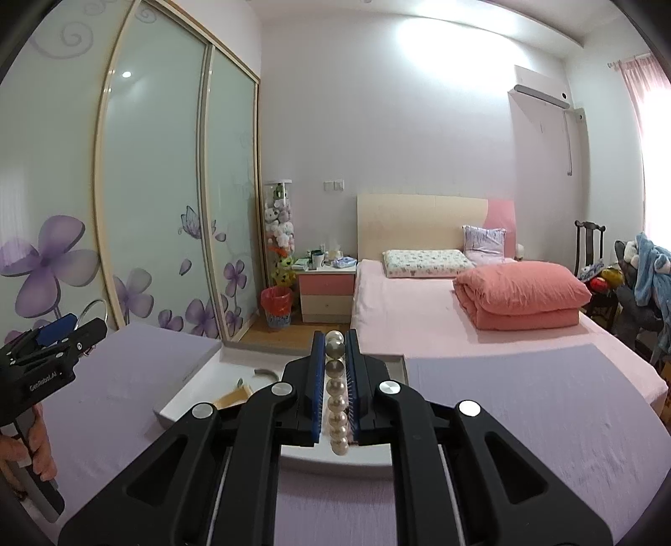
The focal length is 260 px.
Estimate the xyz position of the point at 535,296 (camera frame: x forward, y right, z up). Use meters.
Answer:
(0.923, 0.918, -0.106)

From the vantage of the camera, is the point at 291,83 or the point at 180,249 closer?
the point at 180,249

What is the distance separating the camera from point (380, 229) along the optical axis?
214.0 centimetres

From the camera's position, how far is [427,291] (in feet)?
5.015

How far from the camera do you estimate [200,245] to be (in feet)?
4.782

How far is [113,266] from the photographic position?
782 millimetres

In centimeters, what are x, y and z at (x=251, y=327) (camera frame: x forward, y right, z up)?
(208.4, -71.3, -45.8)

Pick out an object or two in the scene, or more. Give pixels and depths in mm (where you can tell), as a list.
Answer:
- pearl bracelet (336, 403)
- pink bed (420, 311): 1286 mm
- flowered sliding wardrobe (146, 211): 972 mm
- bedside cabinet (328, 295): 2043 mm

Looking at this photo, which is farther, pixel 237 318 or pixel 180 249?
pixel 237 318

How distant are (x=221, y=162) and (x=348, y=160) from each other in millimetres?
1066

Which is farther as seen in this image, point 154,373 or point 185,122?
point 185,122

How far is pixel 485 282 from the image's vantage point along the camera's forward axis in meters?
1.057

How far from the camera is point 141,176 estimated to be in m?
0.906

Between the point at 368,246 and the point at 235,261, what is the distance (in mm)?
1095

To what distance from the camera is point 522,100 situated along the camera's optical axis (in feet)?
5.408

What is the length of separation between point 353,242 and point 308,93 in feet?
4.834

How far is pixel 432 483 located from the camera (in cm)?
3.9

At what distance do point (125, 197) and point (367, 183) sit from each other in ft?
5.986
